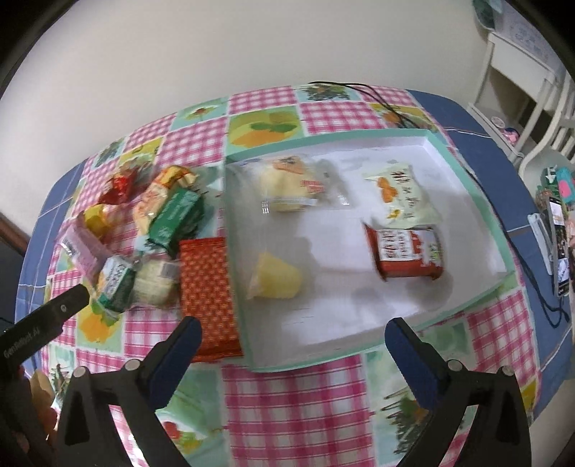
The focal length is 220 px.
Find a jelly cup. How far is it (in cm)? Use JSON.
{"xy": [277, 276], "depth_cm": 17.3}
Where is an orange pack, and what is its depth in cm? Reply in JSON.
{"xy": [207, 294], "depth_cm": 18.8}
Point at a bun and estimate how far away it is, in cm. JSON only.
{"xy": [288, 190], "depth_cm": 19.6}
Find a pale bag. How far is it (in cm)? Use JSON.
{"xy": [403, 195], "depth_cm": 20.8}
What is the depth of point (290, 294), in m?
0.178
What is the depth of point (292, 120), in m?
0.301
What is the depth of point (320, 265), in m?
0.206
